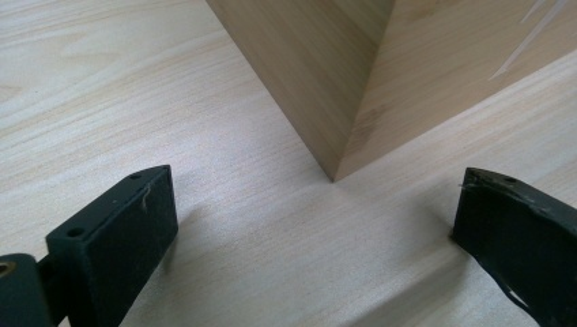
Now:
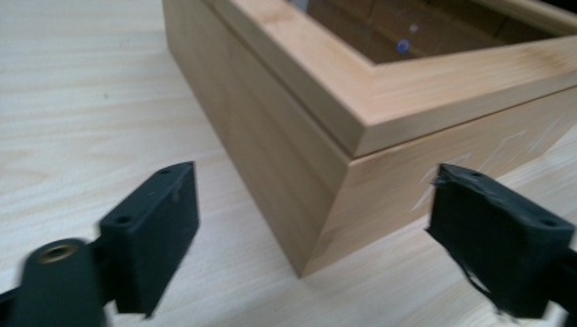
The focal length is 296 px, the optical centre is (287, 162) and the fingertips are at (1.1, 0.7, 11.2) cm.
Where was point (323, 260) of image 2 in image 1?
[363, 157]
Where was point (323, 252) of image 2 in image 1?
[362, 146]
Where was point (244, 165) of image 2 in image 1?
[249, 45]
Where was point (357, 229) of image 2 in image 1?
[411, 110]
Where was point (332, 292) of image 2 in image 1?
[377, 195]
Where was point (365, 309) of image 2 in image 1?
[421, 214]
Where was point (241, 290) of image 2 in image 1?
[259, 202]
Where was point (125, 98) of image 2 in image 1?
out of view
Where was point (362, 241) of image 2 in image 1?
[418, 128]
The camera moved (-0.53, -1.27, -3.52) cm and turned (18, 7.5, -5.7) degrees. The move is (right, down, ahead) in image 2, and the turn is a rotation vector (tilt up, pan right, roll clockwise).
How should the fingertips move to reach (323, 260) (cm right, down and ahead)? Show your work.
Same point in image 1: (363, 157)
Lens distortion: small
Without the rotation = (363, 157) rotated by (-18, -7.5, 5.7) degrees = (321, 258)
Parallax in x = 321 - 323 = -2 px, too small to triangulate
Estimated depth: about 13.2 cm
Right of the camera = (x - centre x) * depth / focal length = (323 - 287) * 13.2 / 296 = 1.6 cm
Down from the camera = (y - centre y) * depth / focal length = (260 - 162) * 13.2 / 296 = 4.4 cm
From the fingertips = (right, down, depth) - fingertips = (1.6, 4.4, 13.2) - (1.1, 0.7, 11.2) = (0.5, 3.7, 2.0) cm
Would the fingertips close on that exact spot? no
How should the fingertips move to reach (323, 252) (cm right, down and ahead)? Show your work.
Same point in image 1: (362, 146)
Lens distortion: small
Without the rotation = (362, 146) rotated by (-18, -7.5, 5.7) degrees = (320, 246)
Parallax in y = 246 - 252 = -6 px, too small to triangulate
Estimated depth: about 12.4 cm
Right of the camera = (x - centre x) * depth / focal length = (323 - 287) * 12.4 / 296 = 1.5 cm
Down from the camera = (y - centre y) * depth / focal length = (252 - 162) * 12.4 / 296 = 3.8 cm
From the fingertips = (right, down, depth) - fingertips = (1.5, 3.8, 12.4) - (1.1, 0.7, 11.2) = (0.4, 3.1, 1.2) cm
Would the fingertips close on that exact spot? no
